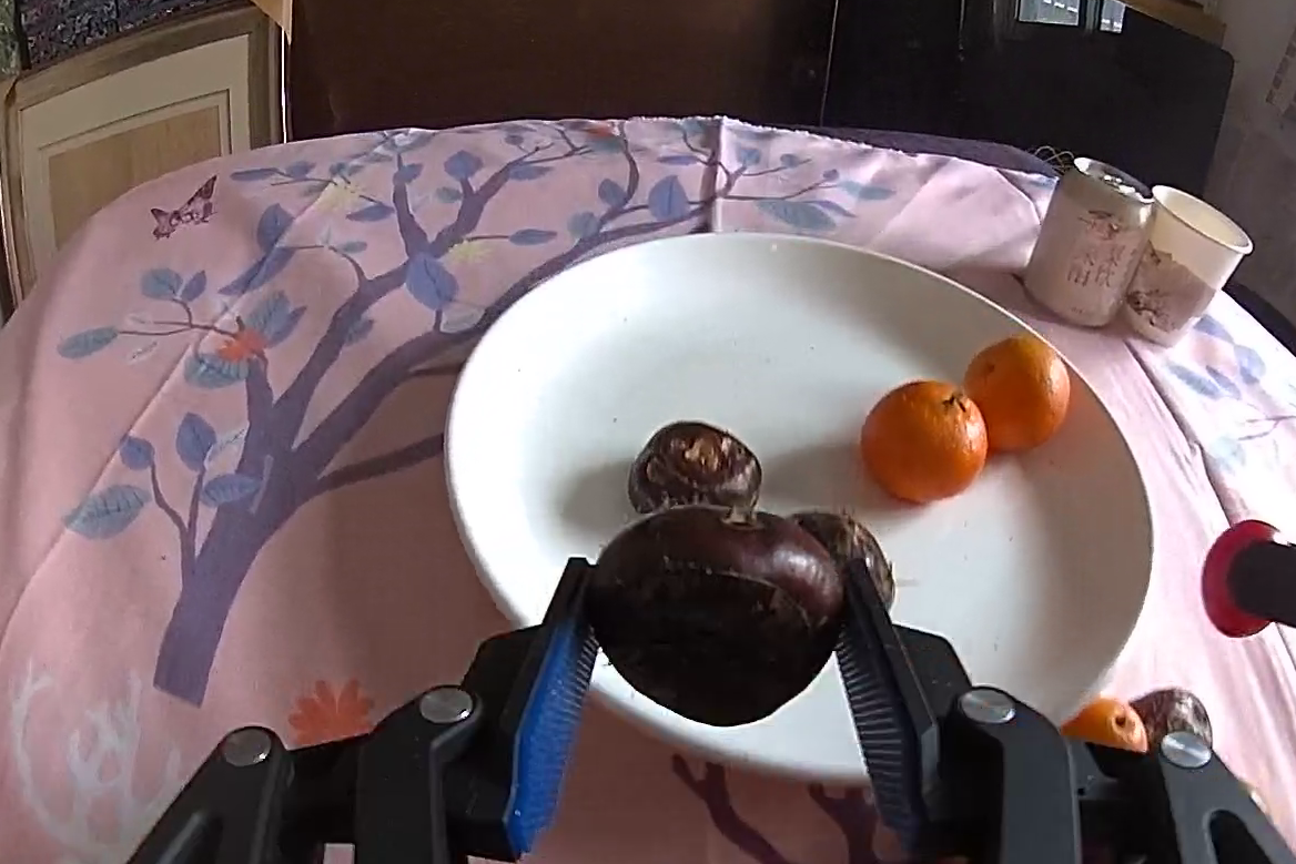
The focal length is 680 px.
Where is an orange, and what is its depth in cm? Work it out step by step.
Pixel: (923, 437)
Opposite edges: (924, 380), (924, 501)
Size in the image = 501 - 380 = 121 px
True size ≈ 4.3 cm
Distance = focal length × true size / size in the image = 680 × 4.3 / 121 = 24.2 cm
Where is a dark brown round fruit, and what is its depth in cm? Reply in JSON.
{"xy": [714, 608], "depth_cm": 9.9}
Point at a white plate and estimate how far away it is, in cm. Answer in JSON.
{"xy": [769, 337], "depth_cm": 31.0}
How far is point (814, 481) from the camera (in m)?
0.251
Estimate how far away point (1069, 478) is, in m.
0.252
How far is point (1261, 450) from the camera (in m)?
0.297
